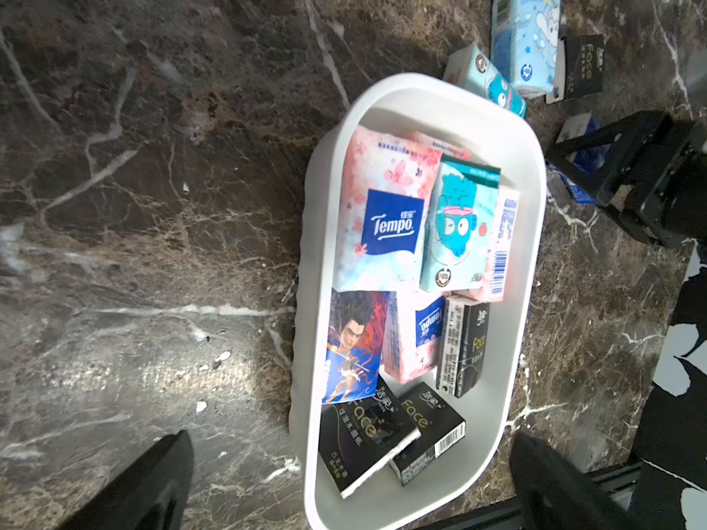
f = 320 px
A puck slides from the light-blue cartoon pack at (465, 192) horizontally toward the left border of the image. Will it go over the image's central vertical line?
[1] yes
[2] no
1
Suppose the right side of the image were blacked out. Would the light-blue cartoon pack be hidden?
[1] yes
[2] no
1
